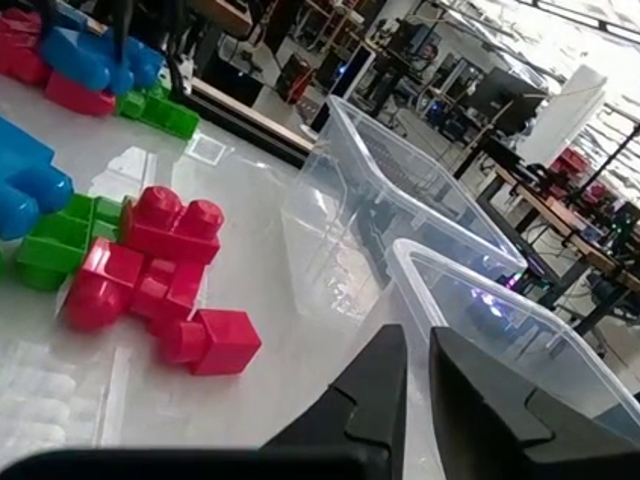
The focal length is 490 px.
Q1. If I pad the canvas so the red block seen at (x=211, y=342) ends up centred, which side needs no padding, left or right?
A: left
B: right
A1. B

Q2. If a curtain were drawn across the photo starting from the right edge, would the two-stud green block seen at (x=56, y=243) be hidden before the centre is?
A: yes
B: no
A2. B

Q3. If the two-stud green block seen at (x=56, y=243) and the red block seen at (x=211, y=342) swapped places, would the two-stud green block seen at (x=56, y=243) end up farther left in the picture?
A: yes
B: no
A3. B

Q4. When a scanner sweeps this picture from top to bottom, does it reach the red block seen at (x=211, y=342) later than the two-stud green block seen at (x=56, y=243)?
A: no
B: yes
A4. B

